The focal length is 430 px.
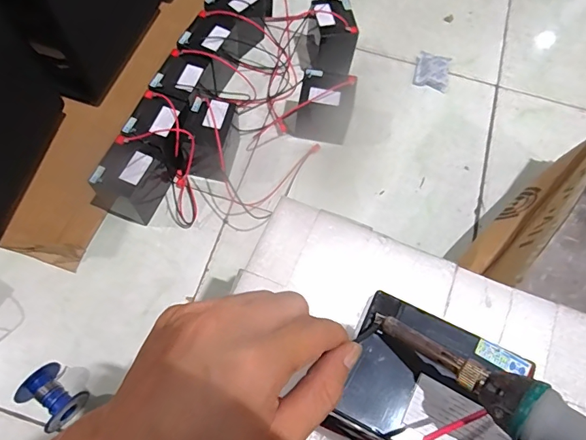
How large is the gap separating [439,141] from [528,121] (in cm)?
18.2

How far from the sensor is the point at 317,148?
0.77 metres

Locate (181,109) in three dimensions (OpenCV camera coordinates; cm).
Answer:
(-17.3, -17.1, 66.3)

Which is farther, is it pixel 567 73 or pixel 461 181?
pixel 567 73

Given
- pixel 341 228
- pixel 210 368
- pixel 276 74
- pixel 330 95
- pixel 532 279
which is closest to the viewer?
pixel 210 368

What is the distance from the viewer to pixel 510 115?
817mm

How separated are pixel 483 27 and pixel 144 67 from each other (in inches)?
27.01

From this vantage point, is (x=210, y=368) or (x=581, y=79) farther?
(x=581, y=79)

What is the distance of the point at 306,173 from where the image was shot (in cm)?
74.6

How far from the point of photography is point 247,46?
0.83m

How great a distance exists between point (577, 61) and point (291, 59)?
56.8 centimetres

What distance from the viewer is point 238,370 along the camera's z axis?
15.4 cm

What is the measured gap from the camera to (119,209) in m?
0.68

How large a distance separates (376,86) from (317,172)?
217mm

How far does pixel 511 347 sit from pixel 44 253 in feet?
2.10

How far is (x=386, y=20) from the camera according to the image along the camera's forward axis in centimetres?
90.0

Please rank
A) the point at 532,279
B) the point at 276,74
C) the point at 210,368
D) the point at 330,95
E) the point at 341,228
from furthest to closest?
the point at 276,74 > the point at 330,95 > the point at 532,279 > the point at 341,228 > the point at 210,368

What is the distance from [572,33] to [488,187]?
1.405ft

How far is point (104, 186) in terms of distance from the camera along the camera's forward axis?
694 mm

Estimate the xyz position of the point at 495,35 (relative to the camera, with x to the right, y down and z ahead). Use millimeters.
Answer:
(409, -372, 888)

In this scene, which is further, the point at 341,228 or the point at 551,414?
the point at 341,228

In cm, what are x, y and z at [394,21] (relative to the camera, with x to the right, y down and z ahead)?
(20.8, -40.7, 89.8)

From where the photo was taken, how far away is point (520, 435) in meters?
0.16
